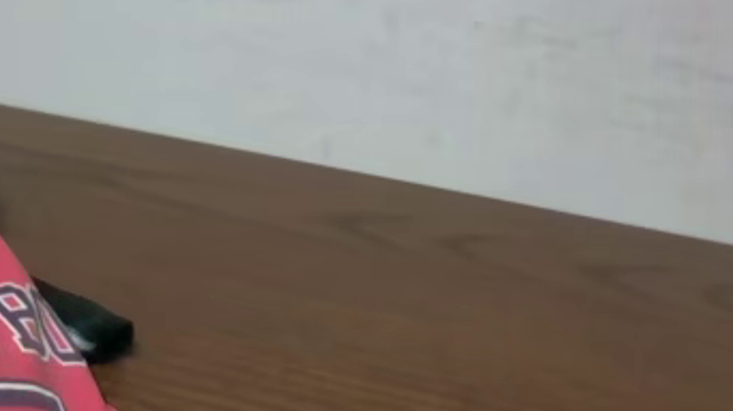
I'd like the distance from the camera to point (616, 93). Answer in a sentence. Point (616, 93) is at a depth of 57.6 centimetres.
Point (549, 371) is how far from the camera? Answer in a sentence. Point (549, 371) sits 40.8 centimetres from the camera.
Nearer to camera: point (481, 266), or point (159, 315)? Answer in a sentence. Between point (159, 315) and point (481, 266), the nearer to the camera turns out to be point (159, 315).
